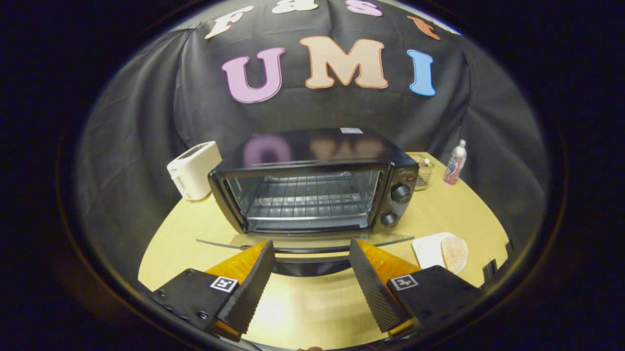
Q: The cream pop-up toaster seen at (194, 169) is how far from the camera in centimeters? Answer in JSON.
A: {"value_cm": 39.9}
Q: Is the separation between the spot at pixel (242, 80) and the camera under 100 cm? Answer in JSON.
A: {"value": true}
Q: Let me know whether the white square plate seen at (429, 249) is farther from the camera than 20 cm. Answer in JSON.
A: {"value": true}
Q: Need depth of the spot at pixel (387, 268) from the camera. In centimeters, please. Answer in JSON.
A: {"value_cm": 8.4}
Q: What's the distance to the spot at pixel (404, 125) from the camera position in centimeters? Answer in JSON.
A: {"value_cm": 63.1}
